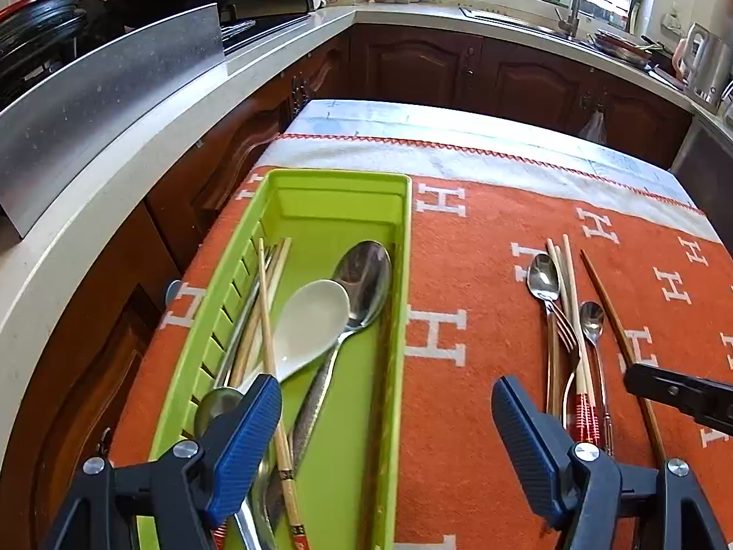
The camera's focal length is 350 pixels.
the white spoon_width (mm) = 56
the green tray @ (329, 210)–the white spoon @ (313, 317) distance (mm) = 116
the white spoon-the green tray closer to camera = white spoon
